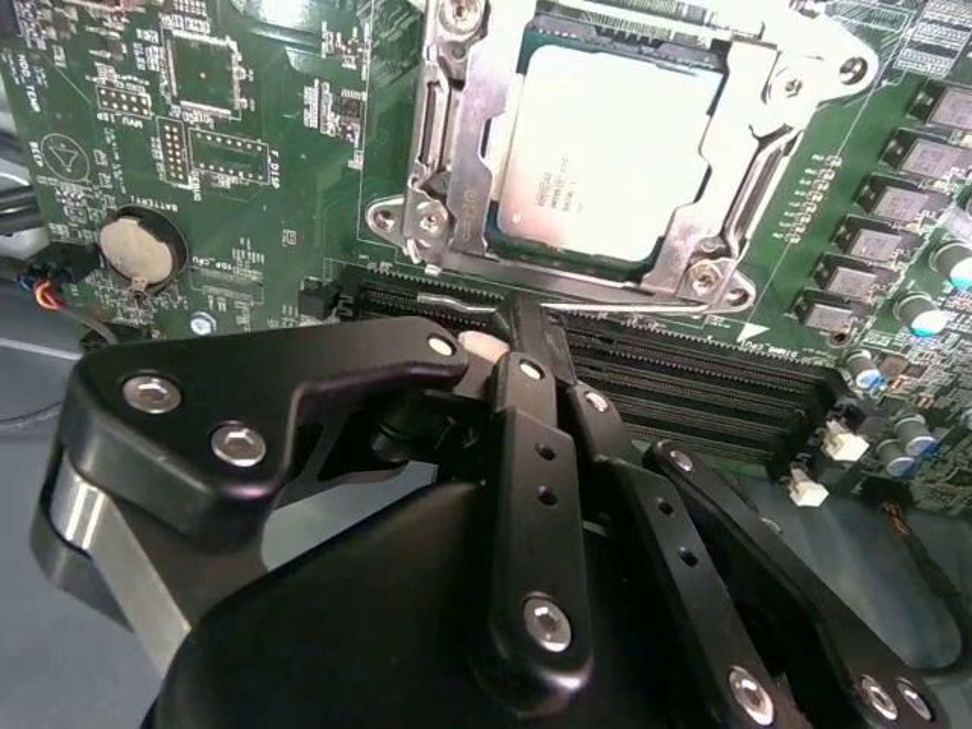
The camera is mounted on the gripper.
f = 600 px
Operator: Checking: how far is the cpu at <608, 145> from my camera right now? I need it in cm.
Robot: 13.2 centimeters.
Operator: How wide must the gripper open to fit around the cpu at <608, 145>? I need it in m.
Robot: 0.044 meters.
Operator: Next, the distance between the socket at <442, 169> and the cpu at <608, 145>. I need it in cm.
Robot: 3.8 centimeters.
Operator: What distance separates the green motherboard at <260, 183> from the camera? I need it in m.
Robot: 0.154 meters.
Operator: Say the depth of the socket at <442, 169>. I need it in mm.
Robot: 141 millimeters.
